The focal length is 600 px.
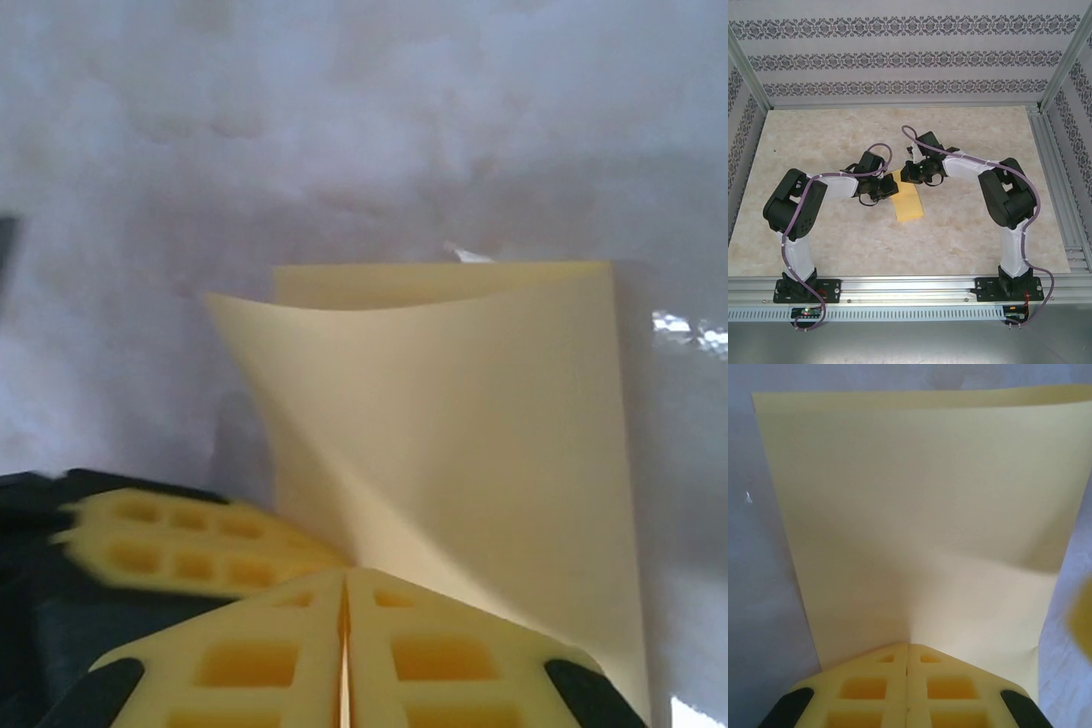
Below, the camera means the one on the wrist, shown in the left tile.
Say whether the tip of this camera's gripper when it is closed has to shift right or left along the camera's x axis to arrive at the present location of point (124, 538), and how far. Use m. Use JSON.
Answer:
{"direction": "left", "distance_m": 0.045}

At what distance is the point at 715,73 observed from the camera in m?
0.09

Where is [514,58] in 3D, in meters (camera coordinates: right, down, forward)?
(0.027, -0.054, 0.107)

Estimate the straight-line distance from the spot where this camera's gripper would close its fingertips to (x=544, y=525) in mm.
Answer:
40

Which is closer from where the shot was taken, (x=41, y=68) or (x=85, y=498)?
(x=85, y=498)

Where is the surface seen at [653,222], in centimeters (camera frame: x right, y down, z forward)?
(4.7, -2.3, 9.8)

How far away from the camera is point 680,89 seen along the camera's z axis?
9.4 cm

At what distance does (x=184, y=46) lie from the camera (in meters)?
0.15

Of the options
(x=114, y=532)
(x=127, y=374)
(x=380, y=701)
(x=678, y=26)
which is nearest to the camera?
(x=380, y=701)

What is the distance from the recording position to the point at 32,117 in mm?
197

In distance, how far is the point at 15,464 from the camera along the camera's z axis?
0.23m

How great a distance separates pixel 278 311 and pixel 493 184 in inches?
2.30

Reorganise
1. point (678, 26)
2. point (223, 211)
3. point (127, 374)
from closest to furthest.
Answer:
point (678, 26) → point (223, 211) → point (127, 374)

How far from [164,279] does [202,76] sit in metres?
0.05

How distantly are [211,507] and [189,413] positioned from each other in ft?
0.12

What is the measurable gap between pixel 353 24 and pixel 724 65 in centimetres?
7.0

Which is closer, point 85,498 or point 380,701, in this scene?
point 380,701

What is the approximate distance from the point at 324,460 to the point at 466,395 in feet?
0.13

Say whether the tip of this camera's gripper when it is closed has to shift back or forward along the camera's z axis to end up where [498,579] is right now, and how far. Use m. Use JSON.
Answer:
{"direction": "forward", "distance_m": 0.024}

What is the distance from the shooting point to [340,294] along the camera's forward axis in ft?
0.44

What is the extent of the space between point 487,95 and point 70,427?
0.564 ft

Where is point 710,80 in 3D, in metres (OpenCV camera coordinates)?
(0.052, -0.043, 0.091)

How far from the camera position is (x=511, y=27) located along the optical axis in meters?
0.11

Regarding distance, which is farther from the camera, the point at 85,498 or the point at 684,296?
the point at 85,498

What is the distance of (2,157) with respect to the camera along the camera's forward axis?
21.1cm

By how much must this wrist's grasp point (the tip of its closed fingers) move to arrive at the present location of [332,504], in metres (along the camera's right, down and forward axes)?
(-0.005, -0.003, 0.047)

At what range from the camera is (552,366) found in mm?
106
